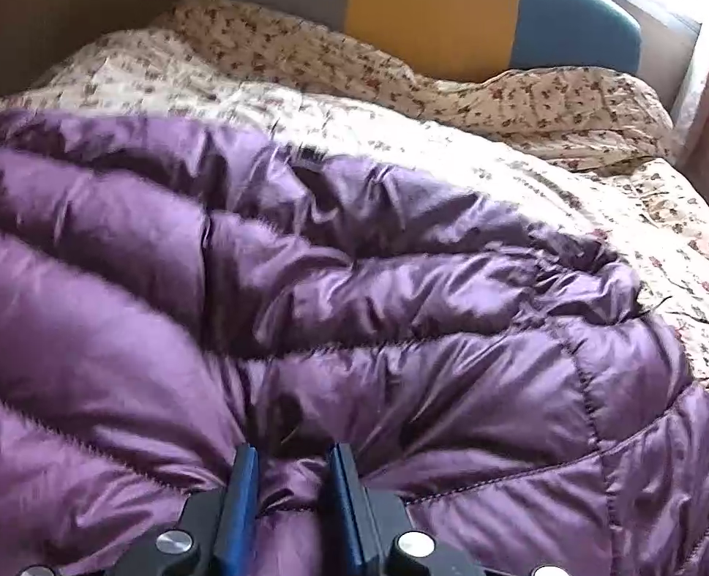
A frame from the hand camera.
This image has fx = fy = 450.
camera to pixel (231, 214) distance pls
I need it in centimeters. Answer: 17.9 centimeters.
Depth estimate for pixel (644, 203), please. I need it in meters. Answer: 0.830 meters.
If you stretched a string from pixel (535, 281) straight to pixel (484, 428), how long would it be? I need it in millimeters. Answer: 101 millimeters.
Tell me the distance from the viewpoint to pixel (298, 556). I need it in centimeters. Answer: 9.6 centimeters.
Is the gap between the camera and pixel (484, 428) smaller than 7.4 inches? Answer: Yes.
